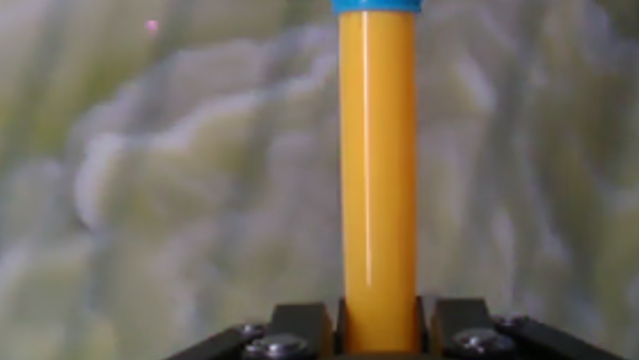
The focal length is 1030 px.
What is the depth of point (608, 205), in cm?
35.5
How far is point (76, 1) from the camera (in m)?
0.36
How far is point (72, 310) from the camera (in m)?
0.35
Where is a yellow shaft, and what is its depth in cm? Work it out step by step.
Position in the image: (379, 53)
Edge pixels: (344, 182), (415, 181)
Size in the image = √((415 - 344)² + (182 - 181)²) = 71 px
Real size ≈ 1.1 cm
Distance = focal length × real size / size in the image = 1030 × 1.1 / 71 = 16.0 cm
